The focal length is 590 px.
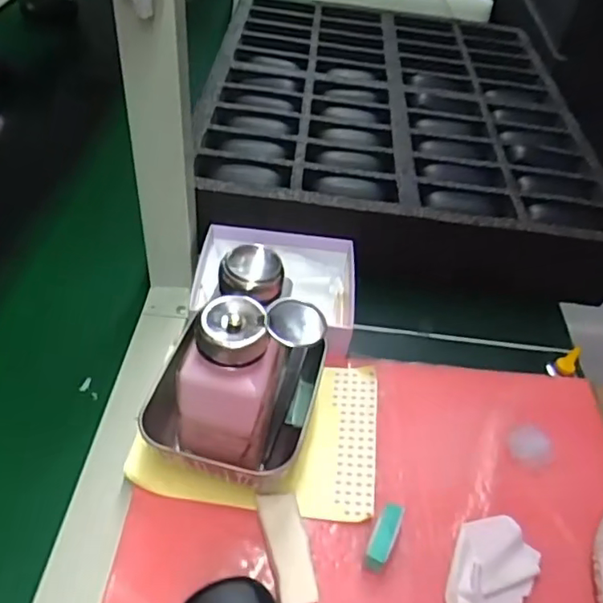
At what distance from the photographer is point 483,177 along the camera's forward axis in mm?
577

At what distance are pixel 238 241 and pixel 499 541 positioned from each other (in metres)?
0.323

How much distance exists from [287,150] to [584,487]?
1.270 feet

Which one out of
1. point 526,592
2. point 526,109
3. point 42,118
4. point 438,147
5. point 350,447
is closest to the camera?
point 526,592

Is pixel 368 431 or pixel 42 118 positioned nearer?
pixel 368 431

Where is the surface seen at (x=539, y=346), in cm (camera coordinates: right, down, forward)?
(21.3, 4.0, 52.4)

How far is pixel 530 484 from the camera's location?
0.415m

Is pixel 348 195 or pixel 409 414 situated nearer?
pixel 409 414

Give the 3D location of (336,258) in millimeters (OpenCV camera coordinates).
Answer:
(33, -40, 546)

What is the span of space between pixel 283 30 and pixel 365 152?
313 millimetres

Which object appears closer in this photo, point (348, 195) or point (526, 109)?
point (348, 195)

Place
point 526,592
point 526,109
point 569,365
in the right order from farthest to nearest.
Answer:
point 526,109 → point 569,365 → point 526,592

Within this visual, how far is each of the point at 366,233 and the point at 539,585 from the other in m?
0.302

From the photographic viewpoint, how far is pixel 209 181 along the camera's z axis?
0.514 metres

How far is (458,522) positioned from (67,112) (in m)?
0.790

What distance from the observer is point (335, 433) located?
42.6 cm

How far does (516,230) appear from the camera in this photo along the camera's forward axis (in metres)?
0.516

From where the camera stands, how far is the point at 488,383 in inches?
18.66

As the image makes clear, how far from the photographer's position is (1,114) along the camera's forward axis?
800 mm

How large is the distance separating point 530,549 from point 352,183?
33.3 cm

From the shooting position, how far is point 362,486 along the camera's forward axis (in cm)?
39.6

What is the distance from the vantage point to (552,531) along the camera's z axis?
0.392m

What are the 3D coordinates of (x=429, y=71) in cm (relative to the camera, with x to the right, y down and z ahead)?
(16.0, -28.9, 73.6)
